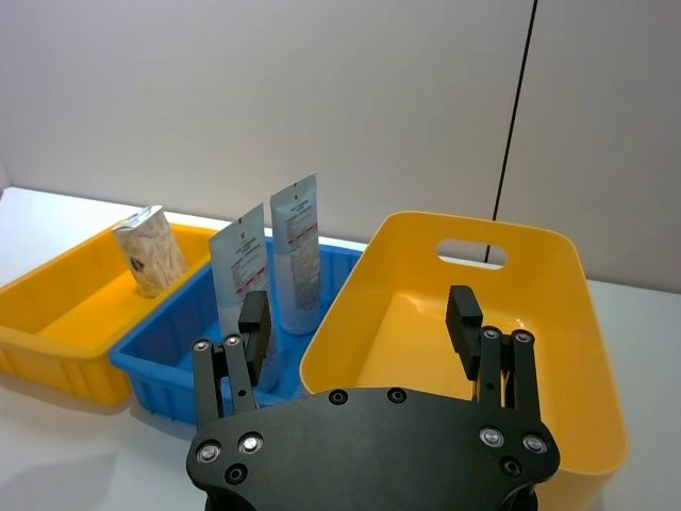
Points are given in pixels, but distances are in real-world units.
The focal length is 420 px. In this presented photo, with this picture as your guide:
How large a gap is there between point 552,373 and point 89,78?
0.796 m

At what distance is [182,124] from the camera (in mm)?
681

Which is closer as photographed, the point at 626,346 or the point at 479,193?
the point at 626,346

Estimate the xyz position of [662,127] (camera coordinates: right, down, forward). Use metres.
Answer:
(0.376, -0.148, 0.486)

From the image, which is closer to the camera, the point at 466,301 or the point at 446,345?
the point at 466,301

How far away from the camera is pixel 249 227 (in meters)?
0.333

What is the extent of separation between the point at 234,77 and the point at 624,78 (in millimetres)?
504

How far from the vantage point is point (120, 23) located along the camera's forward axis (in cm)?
62.3

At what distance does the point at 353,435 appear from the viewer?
0.344ft

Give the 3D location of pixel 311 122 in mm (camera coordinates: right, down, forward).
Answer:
(-46, -192, 615)

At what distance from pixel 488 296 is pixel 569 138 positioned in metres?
0.225

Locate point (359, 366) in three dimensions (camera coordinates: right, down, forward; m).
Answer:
(0.017, 0.116, 0.426)

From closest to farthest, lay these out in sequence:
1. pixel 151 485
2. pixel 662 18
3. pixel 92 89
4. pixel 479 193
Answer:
1. pixel 151 485
2. pixel 662 18
3. pixel 479 193
4. pixel 92 89

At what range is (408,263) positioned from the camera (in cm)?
51.9

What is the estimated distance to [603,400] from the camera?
0.906 feet

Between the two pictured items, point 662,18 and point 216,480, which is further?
point 662,18

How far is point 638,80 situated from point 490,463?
54.0 centimetres

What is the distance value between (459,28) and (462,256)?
311 millimetres

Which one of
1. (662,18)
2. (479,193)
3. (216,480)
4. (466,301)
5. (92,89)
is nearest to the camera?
(216,480)

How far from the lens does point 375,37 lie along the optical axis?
0.530 metres

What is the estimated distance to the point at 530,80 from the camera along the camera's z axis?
50.3 cm

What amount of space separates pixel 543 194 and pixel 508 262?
0.494ft

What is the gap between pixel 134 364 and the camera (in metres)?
0.334
